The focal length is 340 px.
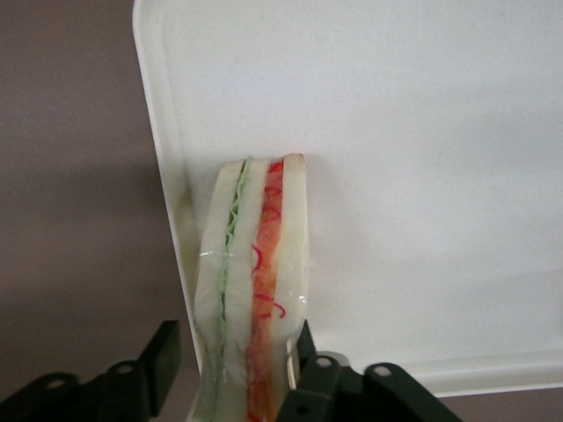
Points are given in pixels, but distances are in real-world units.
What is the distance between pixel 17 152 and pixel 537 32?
295 mm

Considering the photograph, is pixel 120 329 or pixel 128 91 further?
pixel 120 329

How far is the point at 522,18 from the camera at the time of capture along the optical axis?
0.178 meters

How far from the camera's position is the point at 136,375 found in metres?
0.108

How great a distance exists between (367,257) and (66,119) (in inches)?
7.61

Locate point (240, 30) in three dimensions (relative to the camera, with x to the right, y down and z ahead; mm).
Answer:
(-23, -98, 179)

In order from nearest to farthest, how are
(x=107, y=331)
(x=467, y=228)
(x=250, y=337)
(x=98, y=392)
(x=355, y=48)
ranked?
1. (x=98, y=392)
2. (x=250, y=337)
3. (x=355, y=48)
4. (x=467, y=228)
5. (x=107, y=331)

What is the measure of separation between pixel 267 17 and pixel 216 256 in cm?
12.8

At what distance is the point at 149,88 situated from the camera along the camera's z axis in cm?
18.7

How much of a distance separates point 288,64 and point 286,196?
0.249 ft

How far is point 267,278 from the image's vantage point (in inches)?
5.38

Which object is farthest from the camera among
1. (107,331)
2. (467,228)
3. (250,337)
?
(107,331)

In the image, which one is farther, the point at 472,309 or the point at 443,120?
the point at 472,309

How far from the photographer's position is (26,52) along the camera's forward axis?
7.27 inches

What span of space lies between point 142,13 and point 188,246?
13.0 cm

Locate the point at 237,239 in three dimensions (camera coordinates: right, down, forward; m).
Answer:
(-0.020, 0.010, 0.145)

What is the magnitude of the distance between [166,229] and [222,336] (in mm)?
97

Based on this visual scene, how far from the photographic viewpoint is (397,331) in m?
0.222

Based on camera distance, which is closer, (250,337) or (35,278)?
(250,337)

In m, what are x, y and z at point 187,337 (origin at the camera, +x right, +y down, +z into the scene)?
(-0.064, 0.081, 0.225)

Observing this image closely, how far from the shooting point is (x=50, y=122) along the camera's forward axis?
193mm

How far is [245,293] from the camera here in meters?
0.135

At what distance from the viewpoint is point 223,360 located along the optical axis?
0.132m
